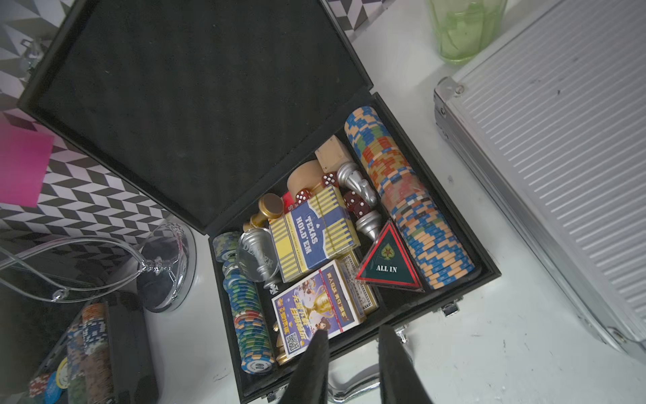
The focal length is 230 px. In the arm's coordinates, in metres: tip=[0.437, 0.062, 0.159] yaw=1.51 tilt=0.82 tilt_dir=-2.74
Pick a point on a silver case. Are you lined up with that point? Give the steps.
Silver case: at (559, 139)
Going straight down, the gripper lands at: (394, 303)
Offset right in the picture ≈ 0.113 m
Offset up in the picture ≈ 0.101 m
Picture right, in the arm's axes = (cos(yaw), sin(yaw)) = (cos(1.51), sin(1.51)) = (0.061, 0.998)
Picture up, in the arm's axes = (-sin(yaw), cos(yaw)) = (-0.998, 0.061)
Move = offset right × picture right + offset up × picture up = 0.113 × (0.061, 0.998) + 0.101 × (-0.998, 0.061) = (-0.094, 0.119) m
New position = tip + move = (0.437, 0.062) + (-0.094, 0.119) = (0.343, 0.181) m
Distance to move = √((-0.094)² + 0.119²) = 0.152 m
Lined up (within 0.02 m)? 0.152 ≥ 0.02, so no
